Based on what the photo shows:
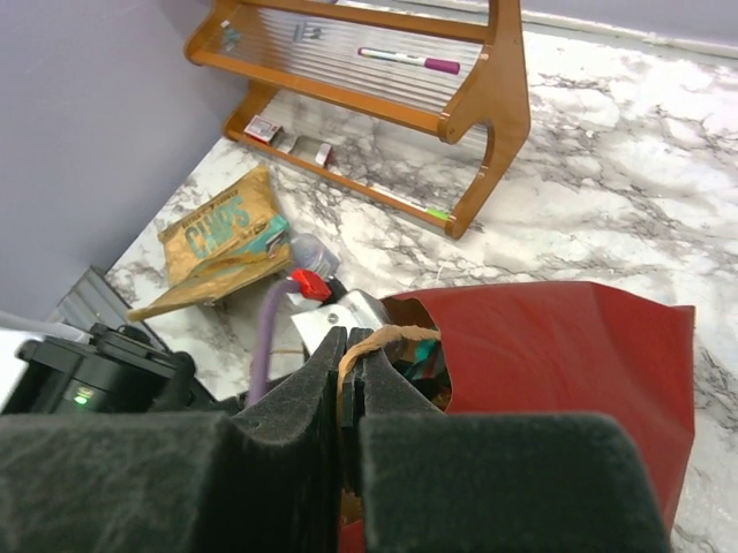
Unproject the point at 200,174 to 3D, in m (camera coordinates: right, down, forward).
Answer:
(-0.312, -0.190, 0.825)

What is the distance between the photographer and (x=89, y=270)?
82.4 cm

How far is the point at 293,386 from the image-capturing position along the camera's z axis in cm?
9.3

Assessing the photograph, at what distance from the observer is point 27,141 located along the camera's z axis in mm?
663

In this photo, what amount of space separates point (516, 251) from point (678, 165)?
0.205 meters

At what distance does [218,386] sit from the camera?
616 millimetres

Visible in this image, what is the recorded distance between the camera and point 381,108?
1.620 ft

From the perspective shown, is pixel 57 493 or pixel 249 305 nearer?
pixel 57 493

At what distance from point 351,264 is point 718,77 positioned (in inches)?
19.83

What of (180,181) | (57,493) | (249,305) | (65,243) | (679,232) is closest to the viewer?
(57,493)

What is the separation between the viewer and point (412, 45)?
518 millimetres

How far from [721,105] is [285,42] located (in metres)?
0.551

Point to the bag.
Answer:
(554, 357)

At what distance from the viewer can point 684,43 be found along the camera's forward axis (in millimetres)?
577

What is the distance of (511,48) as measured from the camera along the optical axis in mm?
466

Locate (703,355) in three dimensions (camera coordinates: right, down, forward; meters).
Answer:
(0.316, 0.073, 0.426)

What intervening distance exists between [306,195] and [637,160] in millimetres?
450

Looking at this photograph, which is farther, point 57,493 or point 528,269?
point 528,269
